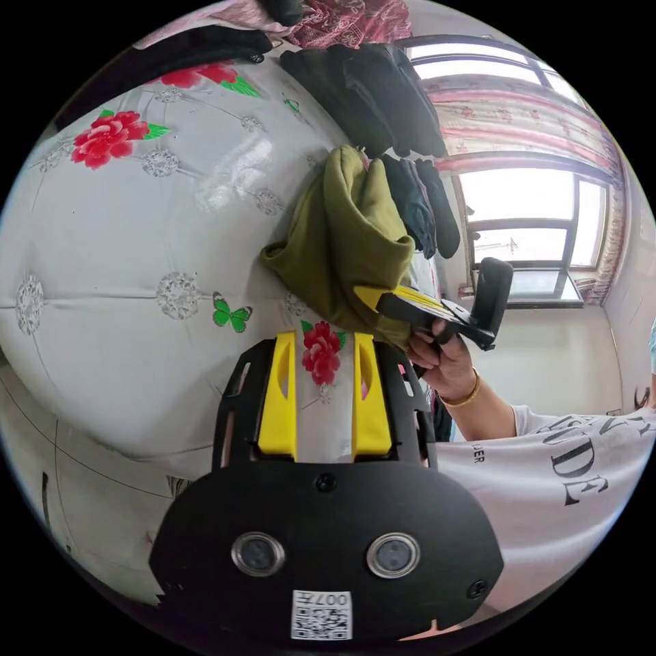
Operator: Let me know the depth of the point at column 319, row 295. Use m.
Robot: 0.216 m
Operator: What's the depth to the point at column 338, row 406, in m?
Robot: 0.264 m
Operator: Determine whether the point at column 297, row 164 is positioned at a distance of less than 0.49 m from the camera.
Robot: yes
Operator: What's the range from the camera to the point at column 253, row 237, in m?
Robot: 0.167 m
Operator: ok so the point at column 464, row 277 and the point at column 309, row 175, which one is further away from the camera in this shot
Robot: the point at column 464, row 277
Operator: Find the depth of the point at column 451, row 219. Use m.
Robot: 0.538 m
